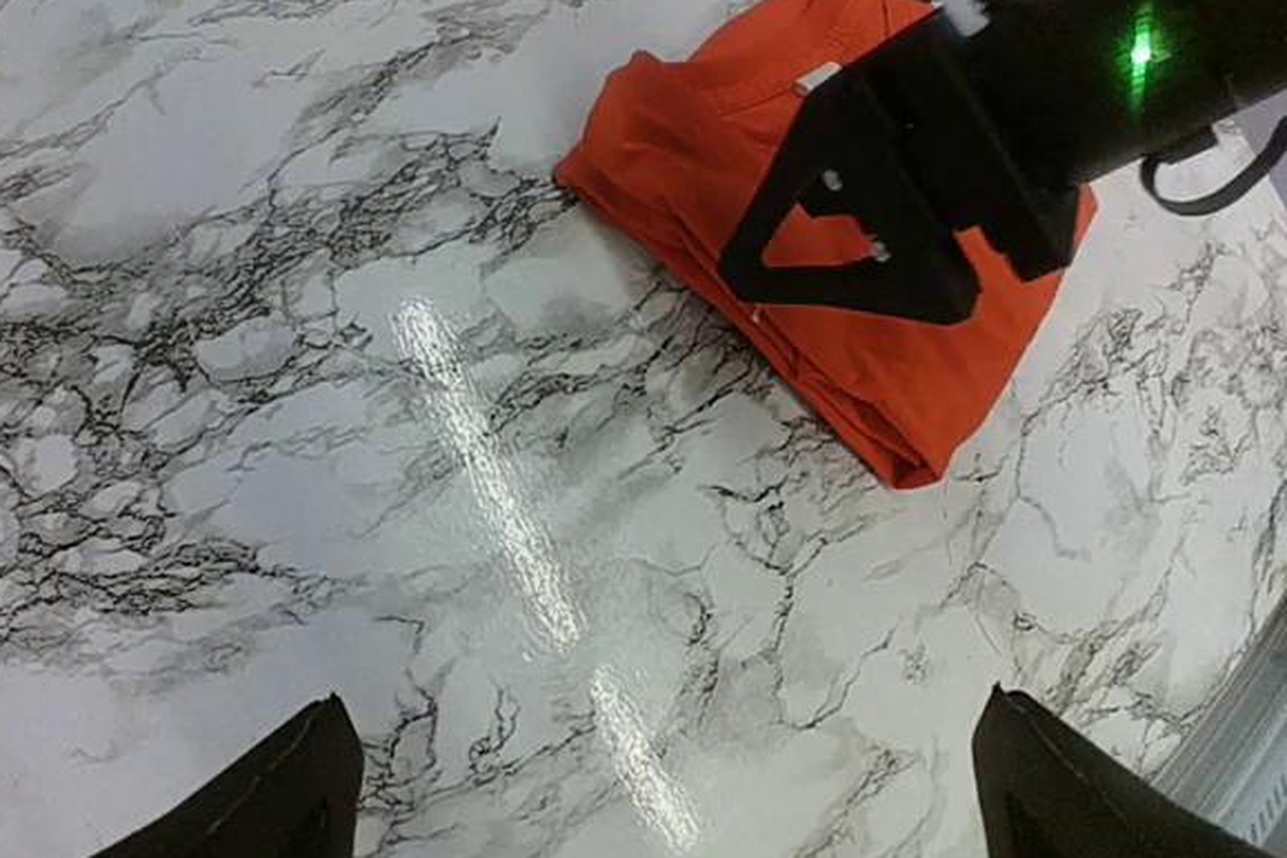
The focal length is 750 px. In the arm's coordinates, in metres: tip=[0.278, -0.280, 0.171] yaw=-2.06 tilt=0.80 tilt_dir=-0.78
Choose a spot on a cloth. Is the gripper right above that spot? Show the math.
Cloth: at (670, 163)
Where the gripper would land: (539, 665)
Error right in the picture ≈ 0.042 m
Error up in the picture ≈ 0.185 m
Picture right, in the arm's axes = (cos(yaw), sin(yaw)) = (cos(-2.06), sin(-2.06)) = (-0.470, -0.883)
Picture up, in the arm's axes = (-sin(yaw), cos(yaw)) = (0.883, -0.470)
Move = error right × picture right + error up × picture up = 0.042 × (-0.470, -0.883) + 0.185 × (0.883, -0.470) = (0.144, -0.124) m
New position = tip + move = (0.278, -0.280) + (0.144, -0.124) = (0.422, -0.404) m
Distance to move = √(0.144² + (-0.124)²) = 0.190 m
Lined up (within 0.02 m)? 0.190 ≥ 0.02, so no
